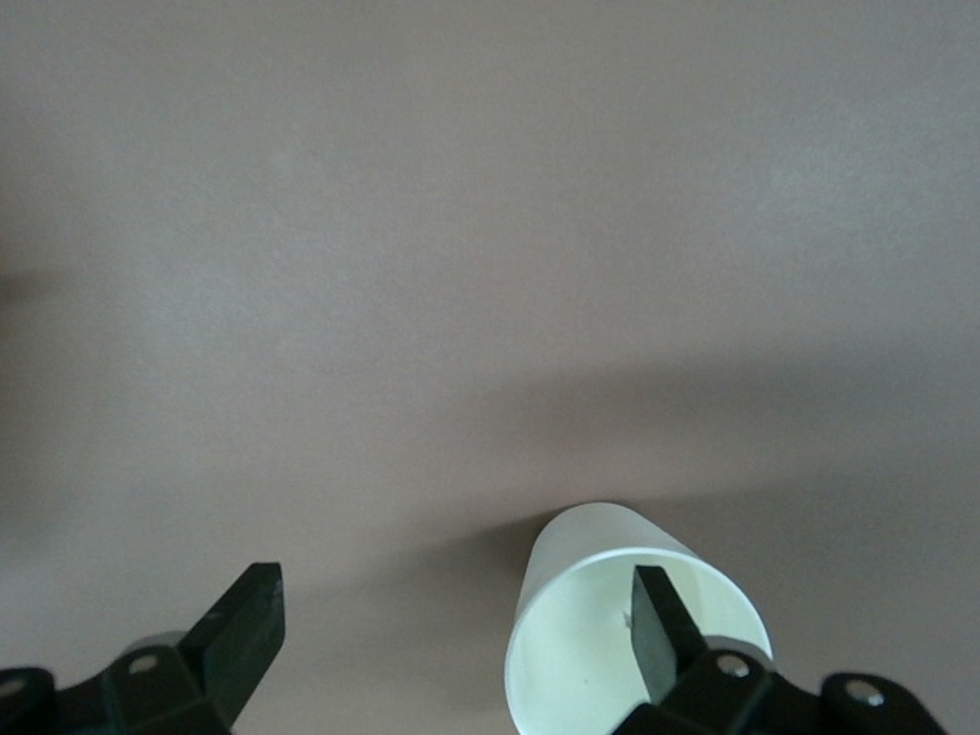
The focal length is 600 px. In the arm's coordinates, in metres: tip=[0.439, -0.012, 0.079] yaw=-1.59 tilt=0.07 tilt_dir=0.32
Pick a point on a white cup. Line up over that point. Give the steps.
White cup: pixel (601, 682)
Spot straight below the gripper: (475, 517)
Gap right in the image ≈ 0.047 m
Gap up in the image ≈ -0.053 m
Image right, in the arm's axes = (cos(yaw), sin(yaw)) = (cos(-1.59), sin(-1.59)) = (-0.019, -1.000)
Image up, in the arm's axes = (-sin(yaw), cos(yaw)) = (1.000, -0.019)
Move = gap right × image right + gap up × image up = 0.047 × (-0.019, -1.000) + (-0.053) × (1.000, -0.019) = (-0.054, -0.046) m
Goal = tip + move = (0.439, -0.012) + (-0.054, -0.046) = (0.385, -0.058) m
Distance to move = √((-0.054)² + (-0.046)²) = 0.071 m
Lined up to begin with (within 0.02 m)? 0.071 ≥ 0.02, so no
